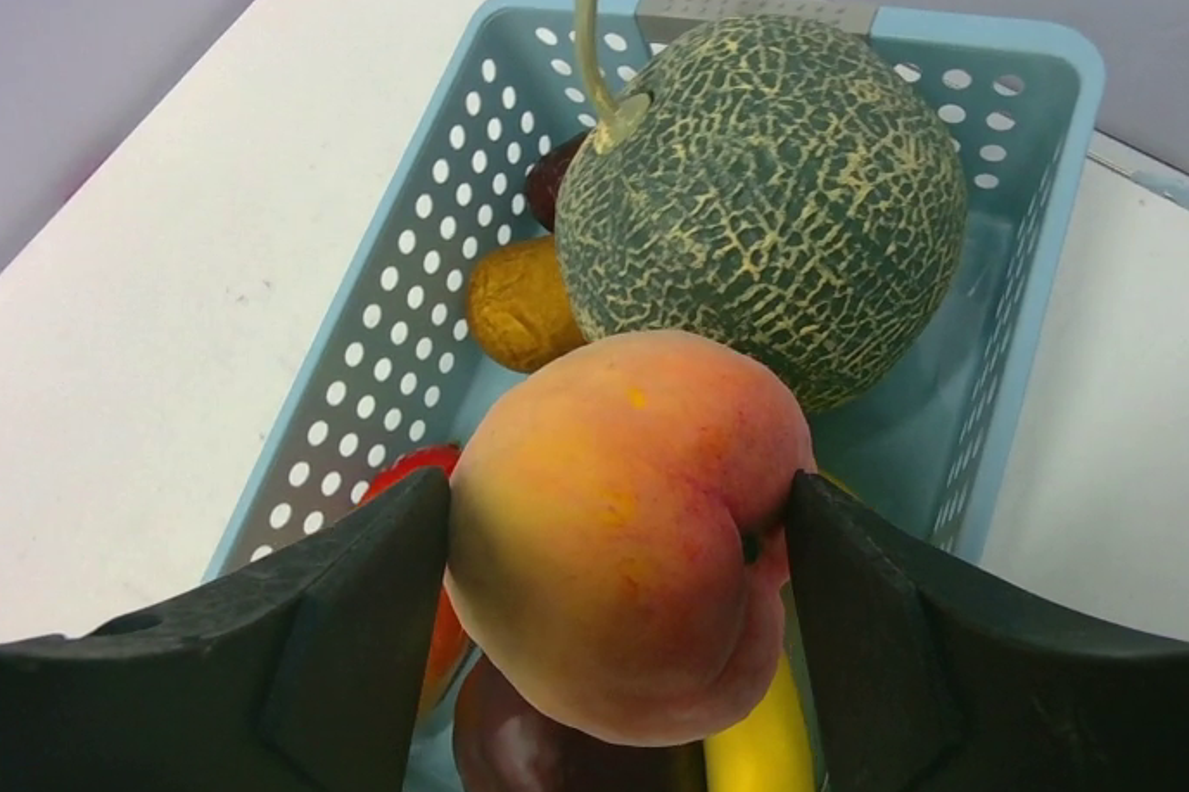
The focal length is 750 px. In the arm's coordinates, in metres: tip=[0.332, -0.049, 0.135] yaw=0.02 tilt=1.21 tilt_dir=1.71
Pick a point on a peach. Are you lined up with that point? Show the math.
Peach: pixel (623, 500)
Where the gripper would land, going straight down: (616, 486)
Error right in the image ≈ 0.011 m
Error up in the image ≈ -0.008 m
Image right, in the arm's axes = (cos(yaw), sin(yaw)) = (cos(0.02), sin(0.02)) = (1.000, 0.020)
Image up, in the arm's axes = (-sin(yaw), cos(yaw)) = (-0.020, 1.000)
Move = error right * image right + error up * image up = 0.011 * (1.000, 0.020) + (-0.008) * (-0.020, 1.000) = (0.011, -0.008) m
Target = tip + move = (0.332, -0.049) + (0.011, -0.008) = (0.343, -0.057) m
Distance to move = sqrt(0.011^2 + (-0.008)^2) = 0.014 m
Lined up (within 0.02 m)? 0.014 < 0.02, so yes
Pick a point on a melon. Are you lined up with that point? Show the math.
Melon: pixel (769, 189)
Where the gripper would land, going straight down: (616, 486)
Error right in the image ≈ 0.032 m
Error up in the image ≈ 0.070 m
Image right, in the arm's axes = (cos(yaw), sin(yaw)) = (cos(0.02), sin(0.02)) = (1.000, 0.020)
Image up, in the arm's axes = (-sin(yaw), cos(yaw)) = (-0.020, 1.000)
Move = error right * image right + error up * image up = 0.032 * (1.000, 0.020) + 0.070 * (-0.020, 1.000) = (0.031, 0.071) m
Target = tip + move = (0.332, -0.049) + (0.031, 0.071) = (0.363, 0.022) m
Distance to move = sqrt(0.031^2 + 0.071^2) = 0.077 m
Lined up (within 0.02 m)? 0.077 >= 0.02, so no
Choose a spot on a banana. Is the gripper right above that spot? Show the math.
Banana: pixel (762, 761)
Where the gripper would land, going straight down: (616, 486)
Error right in the image ≈ 0.014 m
Error up in the image ≈ -0.060 m
Image right, in the arm's axes = (cos(yaw), sin(yaw)) = (cos(0.02), sin(0.02)) = (1.000, 0.020)
Image up, in the arm's axes = (-sin(yaw), cos(yaw)) = (-0.020, 1.000)
Move = error right * image right + error up * image up = 0.014 * (1.000, 0.020) + (-0.060) * (-0.020, 1.000) = (0.015, -0.060) m
Target = tip + move = (0.332, -0.049) + (0.015, -0.060) = (0.347, -0.109) m
Distance to move = sqrt(0.015^2 + (-0.060)^2) = 0.062 m
Lined up (within 0.02 m)? 0.062 >= 0.02, so no
